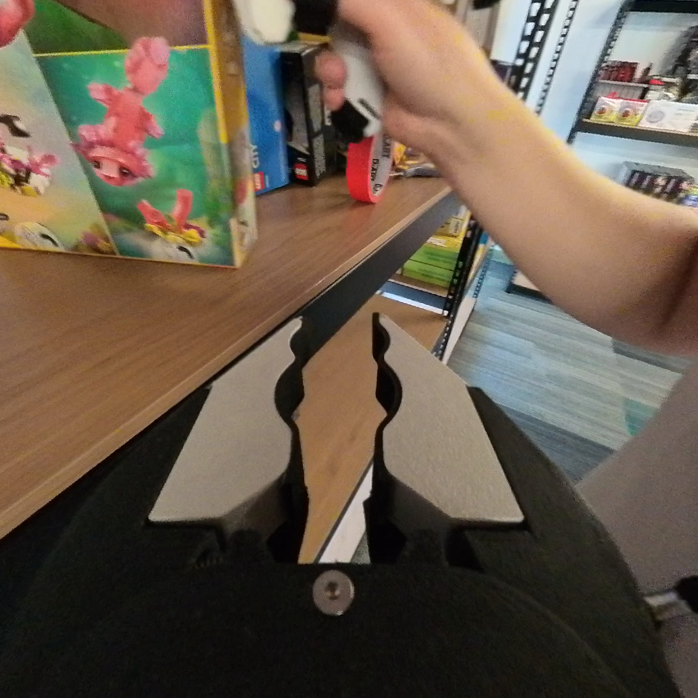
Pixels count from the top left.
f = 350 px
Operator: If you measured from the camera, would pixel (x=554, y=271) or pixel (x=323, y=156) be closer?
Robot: pixel (x=554, y=271)
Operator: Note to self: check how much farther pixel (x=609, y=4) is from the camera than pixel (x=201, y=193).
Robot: 78.8 inches
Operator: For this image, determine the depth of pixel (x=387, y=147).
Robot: 16.9 inches
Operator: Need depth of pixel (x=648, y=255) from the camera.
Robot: 9.6 inches
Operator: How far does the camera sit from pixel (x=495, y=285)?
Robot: 115.7 inches
